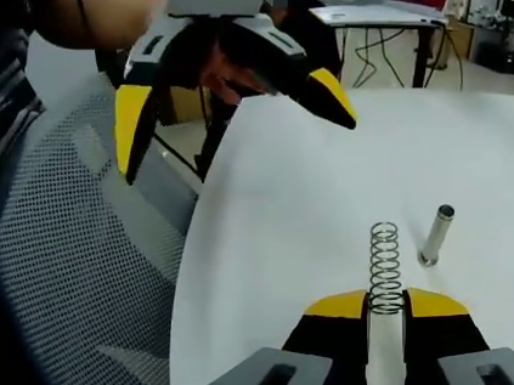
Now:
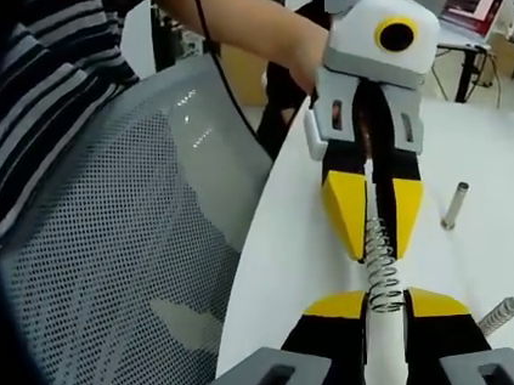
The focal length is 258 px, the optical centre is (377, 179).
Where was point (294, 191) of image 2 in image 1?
[224, 229]
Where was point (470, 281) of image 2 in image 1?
hidden
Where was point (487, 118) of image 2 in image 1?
[452, 101]
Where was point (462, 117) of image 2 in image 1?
[424, 102]
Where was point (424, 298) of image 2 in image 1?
on the gripper
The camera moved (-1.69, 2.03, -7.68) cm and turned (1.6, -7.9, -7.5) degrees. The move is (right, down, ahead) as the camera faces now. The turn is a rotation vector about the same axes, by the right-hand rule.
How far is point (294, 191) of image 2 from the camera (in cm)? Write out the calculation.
In image 1: (224, 229)
Lens distortion: too large to triangulate
Depth by eye ≈ 29.4 cm
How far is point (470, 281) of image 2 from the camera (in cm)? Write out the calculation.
In image 1: hidden, so can't triangulate
Depth by eye ≈ 21.9 cm
